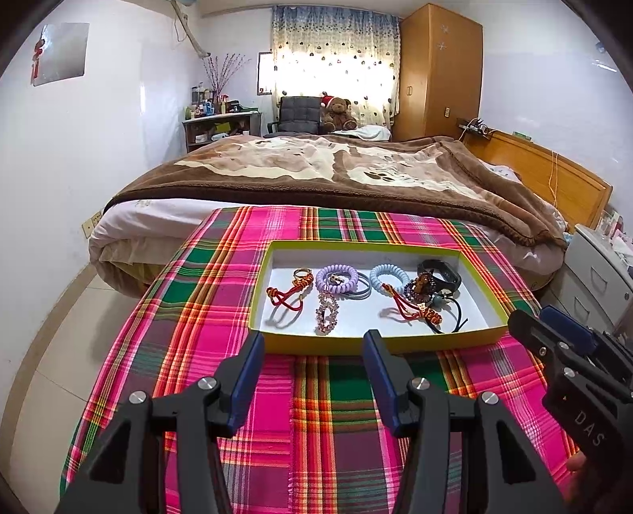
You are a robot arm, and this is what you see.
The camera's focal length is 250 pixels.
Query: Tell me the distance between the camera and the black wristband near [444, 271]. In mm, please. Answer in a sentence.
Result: That's 315mm.
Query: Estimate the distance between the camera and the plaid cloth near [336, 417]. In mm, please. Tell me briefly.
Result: Looks like 163mm.
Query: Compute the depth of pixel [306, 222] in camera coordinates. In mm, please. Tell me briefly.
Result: Maybe 427mm.
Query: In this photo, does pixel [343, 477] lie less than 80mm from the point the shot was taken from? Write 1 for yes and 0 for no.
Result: 0
